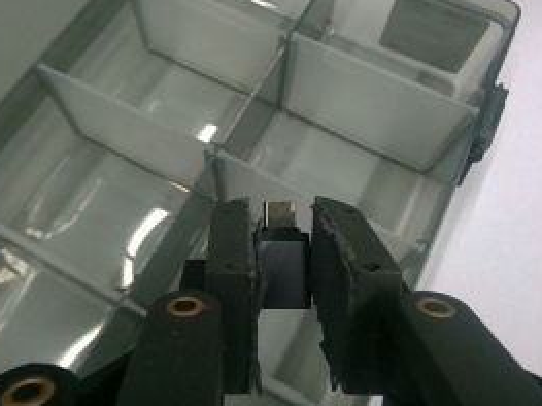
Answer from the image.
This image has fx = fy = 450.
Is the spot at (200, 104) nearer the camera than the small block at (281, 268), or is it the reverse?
the small block at (281, 268)
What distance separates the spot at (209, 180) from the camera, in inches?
5 in
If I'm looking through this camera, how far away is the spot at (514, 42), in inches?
8 in
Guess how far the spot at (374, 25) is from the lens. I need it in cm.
19 cm
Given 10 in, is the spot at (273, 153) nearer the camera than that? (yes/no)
yes
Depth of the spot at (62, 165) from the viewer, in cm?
17 cm
